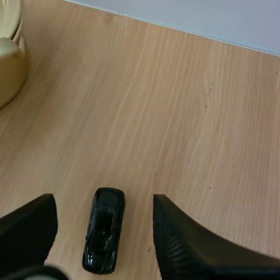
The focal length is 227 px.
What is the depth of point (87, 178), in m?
0.21
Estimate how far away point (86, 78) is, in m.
0.25
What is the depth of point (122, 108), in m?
0.24
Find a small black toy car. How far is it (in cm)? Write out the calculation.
Position in the image: (104, 230)
Endpoints: (87, 228), (120, 233)
Size in the image = √((120 − 87)² + (233 − 228)²) = 33 px
Real size ≈ 2.7 cm
Depth = focal length × real size / size in the image = 227 × 2.7 / 33 = 18.6 cm
